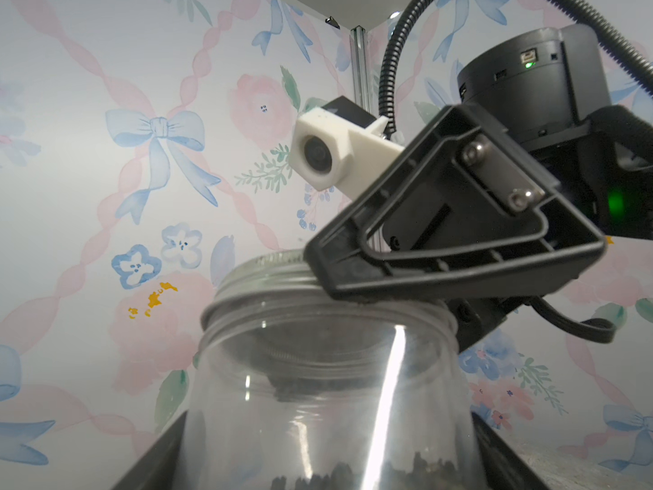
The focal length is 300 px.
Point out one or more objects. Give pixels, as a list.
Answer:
- silver lid [260, 276]

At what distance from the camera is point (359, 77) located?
821 millimetres

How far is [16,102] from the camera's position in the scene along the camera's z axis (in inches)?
15.15

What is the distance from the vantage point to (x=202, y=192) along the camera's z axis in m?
0.544

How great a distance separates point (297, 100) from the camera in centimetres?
69.6

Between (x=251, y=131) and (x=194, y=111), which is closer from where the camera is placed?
(x=194, y=111)

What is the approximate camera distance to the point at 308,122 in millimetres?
163

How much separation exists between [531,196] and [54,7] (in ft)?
1.930

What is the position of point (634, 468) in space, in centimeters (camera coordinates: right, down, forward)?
(59.2, 40.0, 54.1)

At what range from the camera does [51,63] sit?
40.9 centimetres

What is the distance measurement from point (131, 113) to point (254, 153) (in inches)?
8.22

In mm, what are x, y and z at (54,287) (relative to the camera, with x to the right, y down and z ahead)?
(-344, 51, 400)

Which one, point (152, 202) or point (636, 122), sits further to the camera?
point (152, 202)

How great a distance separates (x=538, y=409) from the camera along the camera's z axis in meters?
0.648

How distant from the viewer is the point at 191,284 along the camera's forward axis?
525mm

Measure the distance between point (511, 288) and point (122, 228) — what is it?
0.513 meters

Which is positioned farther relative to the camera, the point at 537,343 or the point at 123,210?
the point at 537,343

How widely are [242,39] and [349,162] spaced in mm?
573
